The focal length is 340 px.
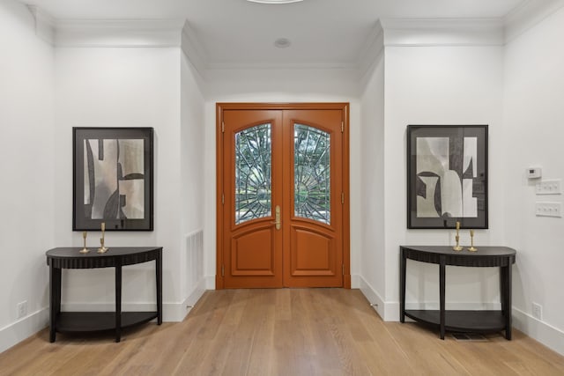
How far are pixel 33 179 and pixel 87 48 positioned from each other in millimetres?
1314

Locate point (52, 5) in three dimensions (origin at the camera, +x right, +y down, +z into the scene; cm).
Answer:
(-199, -158, 292)

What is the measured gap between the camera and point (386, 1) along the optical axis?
9.46 feet

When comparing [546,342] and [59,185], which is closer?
[546,342]

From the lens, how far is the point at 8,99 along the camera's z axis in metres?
2.68

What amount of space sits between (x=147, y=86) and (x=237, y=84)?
127cm

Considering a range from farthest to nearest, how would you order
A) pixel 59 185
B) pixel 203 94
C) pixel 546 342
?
pixel 203 94 > pixel 59 185 > pixel 546 342

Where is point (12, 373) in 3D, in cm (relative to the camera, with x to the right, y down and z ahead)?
(-181, 125, 226)

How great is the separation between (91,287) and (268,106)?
8.97ft

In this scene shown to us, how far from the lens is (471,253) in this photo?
2801 millimetres

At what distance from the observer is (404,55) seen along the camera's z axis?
3.20 meters

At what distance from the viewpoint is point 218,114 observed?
4.17 meters

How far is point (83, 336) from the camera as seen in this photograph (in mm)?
2828

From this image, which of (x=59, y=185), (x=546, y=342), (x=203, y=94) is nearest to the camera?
(x=546, y=342)

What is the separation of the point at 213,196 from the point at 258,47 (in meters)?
1.83

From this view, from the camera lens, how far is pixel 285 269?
4.19 metres

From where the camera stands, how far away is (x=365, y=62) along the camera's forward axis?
3.85 metres

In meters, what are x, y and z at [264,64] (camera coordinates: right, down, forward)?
(-0.21, -1.52, 4.14)

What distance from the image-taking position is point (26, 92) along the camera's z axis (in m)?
2.88

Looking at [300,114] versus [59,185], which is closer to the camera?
[59,185]

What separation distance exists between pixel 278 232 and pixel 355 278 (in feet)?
3.66

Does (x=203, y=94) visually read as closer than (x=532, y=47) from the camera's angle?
No

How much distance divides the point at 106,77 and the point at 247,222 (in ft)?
7.09
